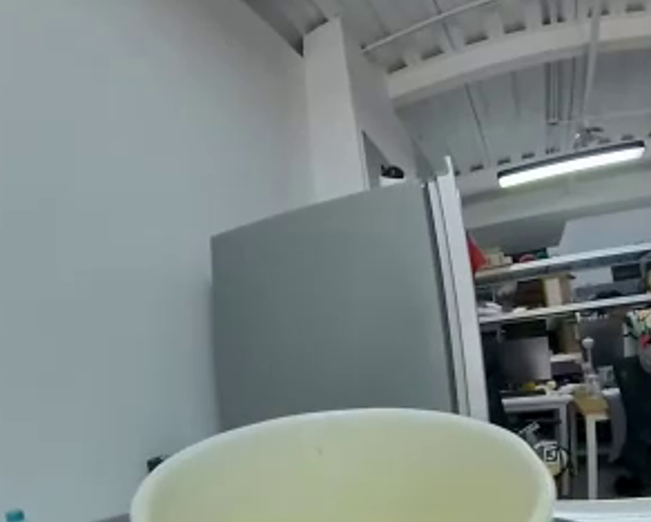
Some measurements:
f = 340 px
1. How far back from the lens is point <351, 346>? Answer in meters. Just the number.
0.594
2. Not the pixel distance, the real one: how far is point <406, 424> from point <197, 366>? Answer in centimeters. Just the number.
78.0
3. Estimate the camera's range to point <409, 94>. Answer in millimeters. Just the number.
2135
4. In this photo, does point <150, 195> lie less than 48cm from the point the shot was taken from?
nope
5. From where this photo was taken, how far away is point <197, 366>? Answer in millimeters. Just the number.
770
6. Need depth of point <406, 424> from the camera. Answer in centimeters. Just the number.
9.6
